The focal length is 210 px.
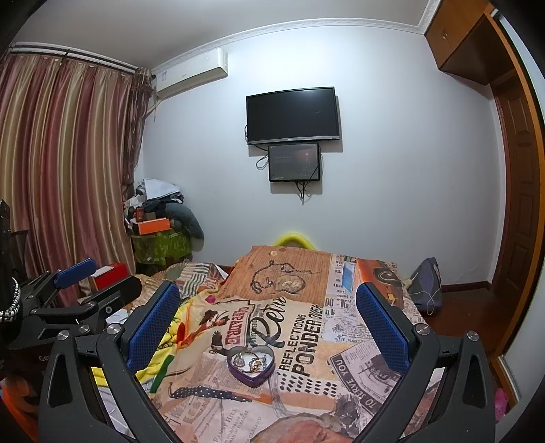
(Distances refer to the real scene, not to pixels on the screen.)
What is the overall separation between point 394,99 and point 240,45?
4.931 feet

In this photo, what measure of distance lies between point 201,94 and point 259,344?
211.6cm

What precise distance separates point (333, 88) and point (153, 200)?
69.32 inches

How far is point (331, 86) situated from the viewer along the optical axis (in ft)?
4.259

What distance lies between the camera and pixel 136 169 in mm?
2015

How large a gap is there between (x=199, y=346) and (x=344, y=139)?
157.7 cm

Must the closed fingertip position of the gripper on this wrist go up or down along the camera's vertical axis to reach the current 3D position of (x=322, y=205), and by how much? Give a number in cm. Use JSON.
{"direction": "up", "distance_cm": 19.0}

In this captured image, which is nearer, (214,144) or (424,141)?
(424,141)

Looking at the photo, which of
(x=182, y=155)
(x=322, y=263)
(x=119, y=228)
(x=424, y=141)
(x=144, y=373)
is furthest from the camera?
(x=182, y=155)

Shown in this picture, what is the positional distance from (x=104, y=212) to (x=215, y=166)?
1.162 metres

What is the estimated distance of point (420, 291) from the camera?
1200mm

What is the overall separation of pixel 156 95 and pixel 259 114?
1.436m

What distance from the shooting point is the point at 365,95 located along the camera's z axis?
1.299 meters

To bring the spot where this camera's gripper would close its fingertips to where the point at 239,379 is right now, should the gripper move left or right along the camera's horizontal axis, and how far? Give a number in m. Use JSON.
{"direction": "left", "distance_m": 0.054}

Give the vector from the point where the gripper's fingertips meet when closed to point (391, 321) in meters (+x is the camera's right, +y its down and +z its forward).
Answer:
(0.053, 0.005, -0.057)

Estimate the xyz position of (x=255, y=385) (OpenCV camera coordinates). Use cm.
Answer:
(-2.1, 31.5, 32.6)

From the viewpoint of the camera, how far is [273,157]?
156.3 centimetres

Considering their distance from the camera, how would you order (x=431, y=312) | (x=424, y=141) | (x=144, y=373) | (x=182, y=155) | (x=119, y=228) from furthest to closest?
(x=182, y=155) → (x=119, y=228) → (x=424, y=141) → (x=431, y=312) → (x=144, y=373)

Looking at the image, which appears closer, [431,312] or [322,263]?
[322,263]

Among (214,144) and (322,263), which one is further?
(214,144)

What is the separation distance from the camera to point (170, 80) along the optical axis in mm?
1649

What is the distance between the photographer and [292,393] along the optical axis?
0.311 metres

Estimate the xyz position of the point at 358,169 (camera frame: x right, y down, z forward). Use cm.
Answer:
(70.4, -42.8, 145.0)

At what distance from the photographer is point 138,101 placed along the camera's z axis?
1.765m

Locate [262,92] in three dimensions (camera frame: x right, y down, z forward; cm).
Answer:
(-3.1, -114.2, 154.5)

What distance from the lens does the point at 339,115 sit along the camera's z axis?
1397 mm

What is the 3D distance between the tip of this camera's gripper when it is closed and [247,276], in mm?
756
